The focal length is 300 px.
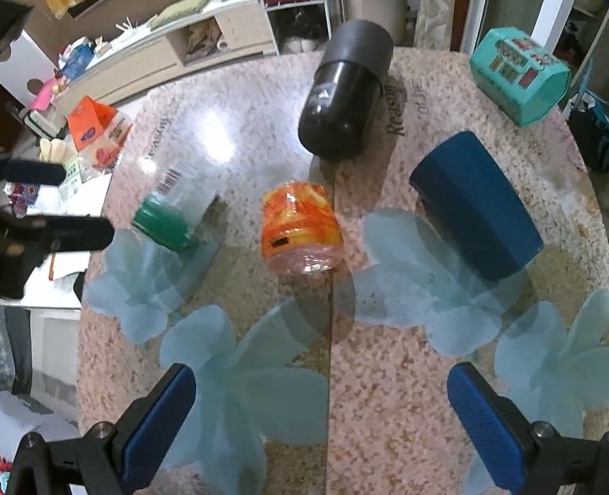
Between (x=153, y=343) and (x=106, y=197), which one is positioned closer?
(x=153, y=343)

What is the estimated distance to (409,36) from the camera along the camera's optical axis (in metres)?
1.328

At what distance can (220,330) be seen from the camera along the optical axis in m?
0.261

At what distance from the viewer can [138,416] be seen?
70 millimetres

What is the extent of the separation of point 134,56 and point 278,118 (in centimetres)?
178.8

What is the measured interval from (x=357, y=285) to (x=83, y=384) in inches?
13.69

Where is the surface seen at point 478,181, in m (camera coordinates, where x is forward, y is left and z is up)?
(0.197, -0.129, 0.053)

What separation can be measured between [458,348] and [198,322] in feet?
0.769

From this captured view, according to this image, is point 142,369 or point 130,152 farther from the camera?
point 130,152

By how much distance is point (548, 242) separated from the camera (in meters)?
0.228

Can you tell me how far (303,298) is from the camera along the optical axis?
0.256m

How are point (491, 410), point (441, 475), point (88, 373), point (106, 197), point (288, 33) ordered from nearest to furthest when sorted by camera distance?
point (491, 410), point (441, 475), point (88, 373), point (106, 197), point (288, 33)

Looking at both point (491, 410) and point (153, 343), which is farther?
point (153, 343)

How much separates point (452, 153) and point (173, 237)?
9.58 inches

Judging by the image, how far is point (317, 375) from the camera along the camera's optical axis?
232 millimetres

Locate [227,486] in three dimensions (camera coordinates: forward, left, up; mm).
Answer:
(209, 77, -217)

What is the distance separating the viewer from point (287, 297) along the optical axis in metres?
0.259

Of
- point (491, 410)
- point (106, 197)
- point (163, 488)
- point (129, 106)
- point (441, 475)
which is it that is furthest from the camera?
point (129, 106)

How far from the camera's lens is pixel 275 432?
0.221 metres

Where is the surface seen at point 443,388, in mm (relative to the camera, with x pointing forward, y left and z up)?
(208, -113, -113)

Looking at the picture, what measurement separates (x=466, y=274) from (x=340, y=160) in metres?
0.163

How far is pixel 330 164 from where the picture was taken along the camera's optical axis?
0.976 ft

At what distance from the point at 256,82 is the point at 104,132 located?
595 mm
